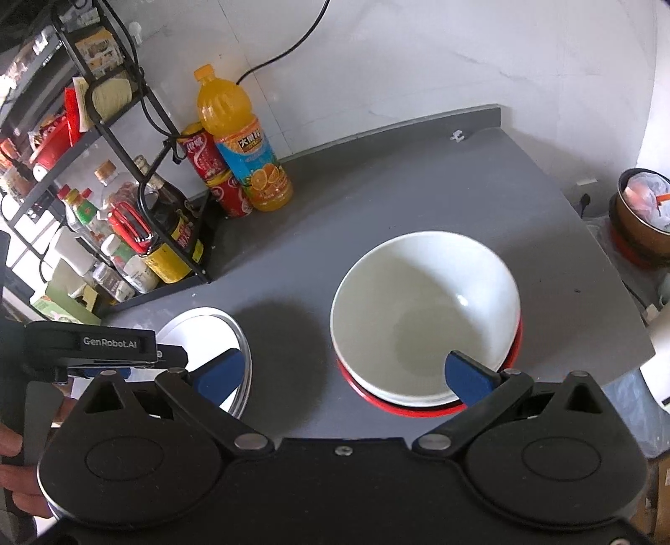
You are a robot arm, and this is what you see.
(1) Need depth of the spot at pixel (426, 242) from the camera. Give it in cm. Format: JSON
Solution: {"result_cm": 27.6}
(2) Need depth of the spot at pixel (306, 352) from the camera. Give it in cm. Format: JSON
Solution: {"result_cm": 36.3}
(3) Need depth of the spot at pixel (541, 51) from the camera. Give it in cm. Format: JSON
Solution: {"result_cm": 38.8}
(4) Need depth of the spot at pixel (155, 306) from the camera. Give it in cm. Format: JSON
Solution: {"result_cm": 50.5}
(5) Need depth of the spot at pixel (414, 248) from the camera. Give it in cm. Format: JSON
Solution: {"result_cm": 28.2}
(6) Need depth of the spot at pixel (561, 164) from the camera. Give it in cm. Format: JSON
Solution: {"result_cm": 60.5}
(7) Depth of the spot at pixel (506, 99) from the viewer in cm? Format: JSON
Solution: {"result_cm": 48.1}
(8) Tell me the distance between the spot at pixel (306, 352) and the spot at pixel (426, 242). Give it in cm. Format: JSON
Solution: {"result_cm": 19.3}
